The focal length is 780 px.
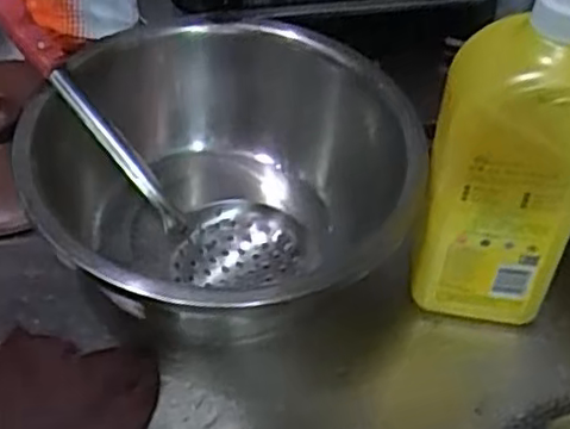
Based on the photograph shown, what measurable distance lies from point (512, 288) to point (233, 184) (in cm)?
22.1

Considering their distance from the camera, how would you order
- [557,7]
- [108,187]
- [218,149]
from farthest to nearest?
1. [218,149]
2. [108,187]
3. [557,7]

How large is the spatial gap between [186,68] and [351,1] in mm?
173

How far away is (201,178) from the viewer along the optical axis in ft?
2.124

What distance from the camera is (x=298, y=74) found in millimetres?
599

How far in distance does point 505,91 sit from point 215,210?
240mm

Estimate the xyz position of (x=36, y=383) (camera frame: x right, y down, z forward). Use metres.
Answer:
(-0.158, 0.107, 0.488)

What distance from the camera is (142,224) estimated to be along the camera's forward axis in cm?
60.3

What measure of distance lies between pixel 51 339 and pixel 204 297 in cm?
12.5

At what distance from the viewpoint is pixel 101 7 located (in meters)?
0.702

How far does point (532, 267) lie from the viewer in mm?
522

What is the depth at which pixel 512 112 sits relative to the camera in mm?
438

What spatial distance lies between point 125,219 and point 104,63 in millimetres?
131

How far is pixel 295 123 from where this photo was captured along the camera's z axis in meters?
0.617

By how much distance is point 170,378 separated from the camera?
20.42 inches

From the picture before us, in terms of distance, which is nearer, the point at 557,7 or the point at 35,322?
the point at 557,7

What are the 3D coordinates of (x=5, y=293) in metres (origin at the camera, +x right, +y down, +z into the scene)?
(-0.200, 0.057, 0.540)

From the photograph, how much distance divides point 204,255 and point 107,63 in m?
0.177

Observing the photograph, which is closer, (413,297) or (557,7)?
(557,7)

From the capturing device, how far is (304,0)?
2.343 ft

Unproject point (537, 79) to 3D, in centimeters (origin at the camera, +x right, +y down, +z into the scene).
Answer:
(13.3, -7.3, 42.9)

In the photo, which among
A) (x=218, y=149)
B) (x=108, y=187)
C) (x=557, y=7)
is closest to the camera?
(x=557, y=7)

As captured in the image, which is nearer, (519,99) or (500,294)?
(519,99)
